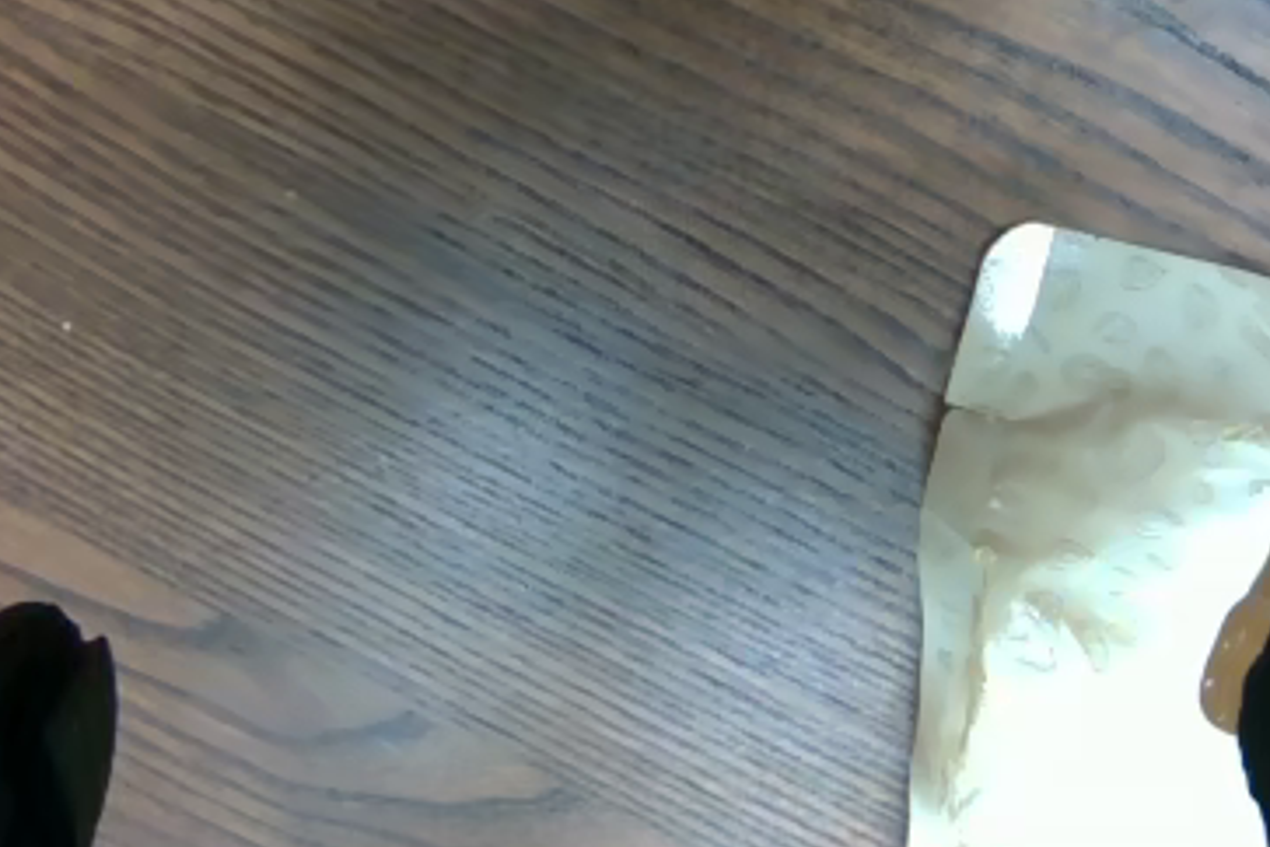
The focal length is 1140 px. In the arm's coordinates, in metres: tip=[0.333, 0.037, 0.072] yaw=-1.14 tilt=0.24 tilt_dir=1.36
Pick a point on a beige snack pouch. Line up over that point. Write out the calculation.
Beige snack pouch: pixel (1236, 449)
Going straight down, the gripper lands at: (736, 331)
Gap right in the image ≈ 0.071 m
Gap up in the image ≈ -0.010 m
Image right, in the arm's axes = (cos(yaw), sin(yaw)) = (cos(-1.14), sin(-1.14)) = (0.418, -0.909)
Image up, in the arm's axes = (-sin(yaw), cos(yaw)) = (0.909, 0.418)
Move = gap right × image right + gap up × image up = 0.071 × (0.418, -0.909) + (-0.010) × (0.909, 0.418) = (0.021, -0.069) m
Target = tip + move = (0.333, 0.037) + (0.021, -0.069) = (0.354, -0.032) m
Distance to move = √(0.021² + (-0.069)²) = 0.072 m
Lined up already (within 0.02 m)? 0.072 ≥ 0.02, so no
